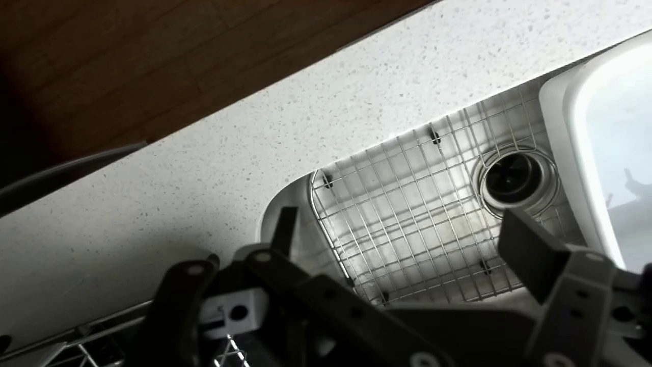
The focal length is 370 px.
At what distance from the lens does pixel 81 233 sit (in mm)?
459

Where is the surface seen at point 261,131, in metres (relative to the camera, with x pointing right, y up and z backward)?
(-0.071, 0.057, -0.396)

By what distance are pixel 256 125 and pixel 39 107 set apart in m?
1.584

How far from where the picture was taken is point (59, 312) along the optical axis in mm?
502

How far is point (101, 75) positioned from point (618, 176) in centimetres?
163.4

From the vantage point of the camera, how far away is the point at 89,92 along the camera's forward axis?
1.469 m

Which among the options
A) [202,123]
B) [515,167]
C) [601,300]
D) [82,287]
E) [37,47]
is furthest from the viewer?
[37,47]

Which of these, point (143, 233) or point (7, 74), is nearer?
point (143, 233)

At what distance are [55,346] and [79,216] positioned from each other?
5.74 inches

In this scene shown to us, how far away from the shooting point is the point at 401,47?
0.355 meters

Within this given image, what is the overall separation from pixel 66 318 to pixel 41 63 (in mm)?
1386

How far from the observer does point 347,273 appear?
2.312 feet

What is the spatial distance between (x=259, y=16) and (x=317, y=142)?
1.091 meters

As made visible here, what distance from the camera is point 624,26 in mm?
330

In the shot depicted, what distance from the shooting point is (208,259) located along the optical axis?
1.473 ft

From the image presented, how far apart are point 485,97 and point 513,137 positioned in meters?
0.287

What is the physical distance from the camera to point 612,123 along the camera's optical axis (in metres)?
0.545

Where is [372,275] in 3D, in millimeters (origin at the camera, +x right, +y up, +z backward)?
(82, -172, -709)

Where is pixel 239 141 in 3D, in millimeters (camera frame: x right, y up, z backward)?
(-96, 47, -402)

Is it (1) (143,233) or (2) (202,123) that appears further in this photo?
(1) (143,233)

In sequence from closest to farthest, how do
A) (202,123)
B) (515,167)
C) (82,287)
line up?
(202,123), (82,287), (515,167)

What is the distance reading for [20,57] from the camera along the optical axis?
1.460m

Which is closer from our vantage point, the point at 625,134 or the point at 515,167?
the point at 625,134
